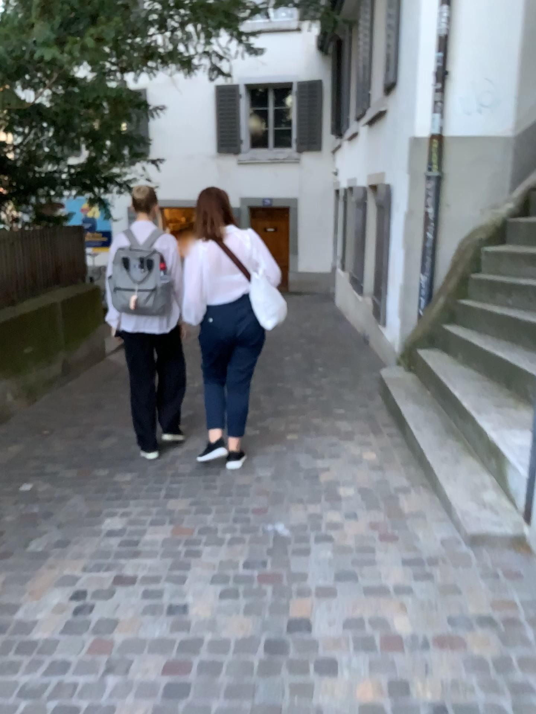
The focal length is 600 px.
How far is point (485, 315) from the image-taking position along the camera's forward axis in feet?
15.4

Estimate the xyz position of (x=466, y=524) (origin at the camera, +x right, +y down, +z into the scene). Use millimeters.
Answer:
(921, 810, 2783)

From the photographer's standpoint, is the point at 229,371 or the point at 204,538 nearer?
the point at 204,538

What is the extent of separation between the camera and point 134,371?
3879mm

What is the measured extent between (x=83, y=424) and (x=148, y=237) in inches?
71.0

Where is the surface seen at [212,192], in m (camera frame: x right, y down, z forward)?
(-0.31, -0.90, 3.46)

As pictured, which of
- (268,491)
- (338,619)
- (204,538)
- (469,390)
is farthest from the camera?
(469,390)

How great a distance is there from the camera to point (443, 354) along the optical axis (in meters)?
4.87

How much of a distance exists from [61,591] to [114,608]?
0.28 m

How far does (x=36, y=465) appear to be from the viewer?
3.89 m

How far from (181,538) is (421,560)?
111 cm

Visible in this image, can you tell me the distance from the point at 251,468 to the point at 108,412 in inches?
69.0

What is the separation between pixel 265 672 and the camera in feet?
6.49

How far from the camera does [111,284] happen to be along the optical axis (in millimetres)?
3713

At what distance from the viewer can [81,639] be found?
7.17 feet

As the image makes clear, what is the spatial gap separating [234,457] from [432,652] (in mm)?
1904

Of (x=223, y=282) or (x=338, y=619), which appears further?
(x=223, y=282)

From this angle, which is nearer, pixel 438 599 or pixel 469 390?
pixel 438 599

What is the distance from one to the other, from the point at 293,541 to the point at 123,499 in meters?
1.07

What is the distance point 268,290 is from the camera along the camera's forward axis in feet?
11.2

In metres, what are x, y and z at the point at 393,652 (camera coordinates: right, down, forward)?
(0.43, 1.03, 2.04)

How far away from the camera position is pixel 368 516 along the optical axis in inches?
119

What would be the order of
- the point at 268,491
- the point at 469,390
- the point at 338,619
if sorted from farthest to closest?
the point at 469,390
the point at 268,491
the point at 338,619
